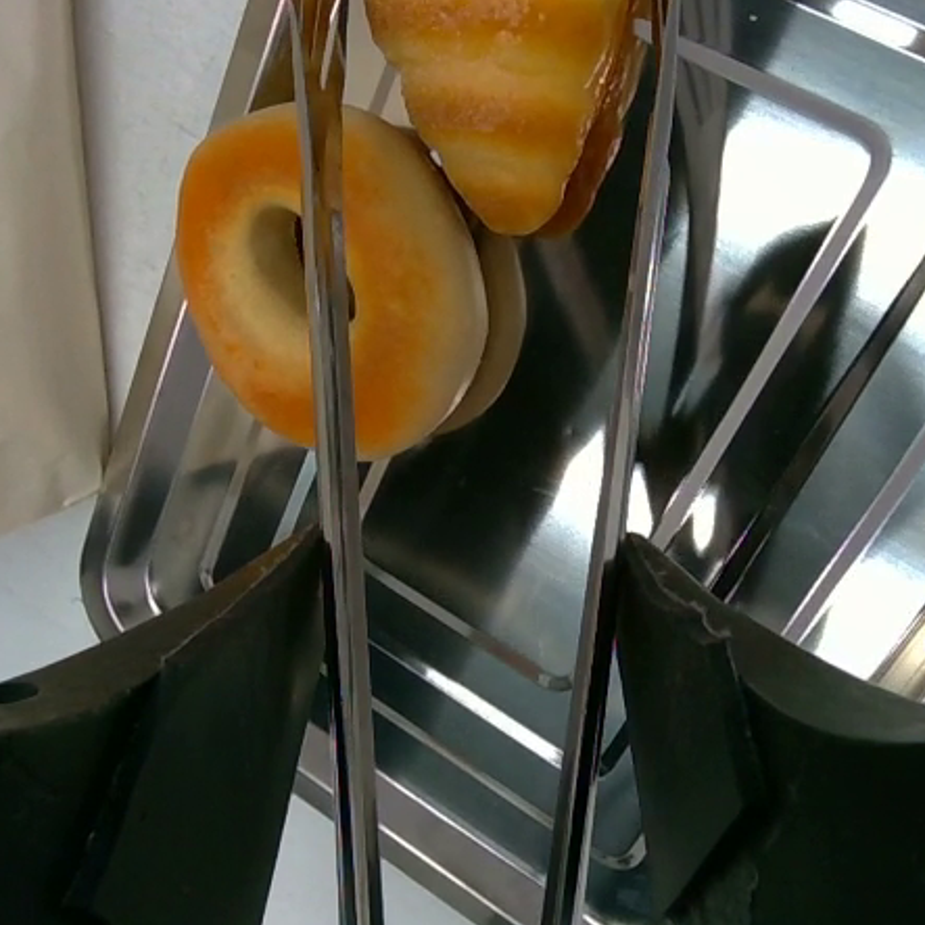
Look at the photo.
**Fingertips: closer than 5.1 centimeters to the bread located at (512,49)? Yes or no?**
no

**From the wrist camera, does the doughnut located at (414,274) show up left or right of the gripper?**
left

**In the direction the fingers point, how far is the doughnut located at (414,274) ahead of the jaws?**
8.2 centimeters

